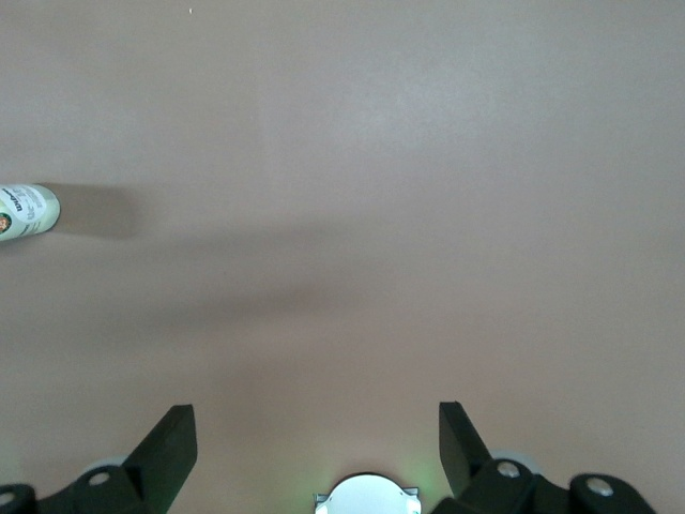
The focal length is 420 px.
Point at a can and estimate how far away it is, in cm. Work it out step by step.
Pixel: (29, 208)
Opposite edges: (30, 184), (30, 235)
Size in pixels = 235 - 184 = 51 px
True size: about 7.0 cm
Distance from the camera = focal length * true size / size in pixels = 420 * 7.0 / 51 = 57.6 cm
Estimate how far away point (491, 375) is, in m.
0.678
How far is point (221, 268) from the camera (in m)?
0.640
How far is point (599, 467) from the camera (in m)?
0.716
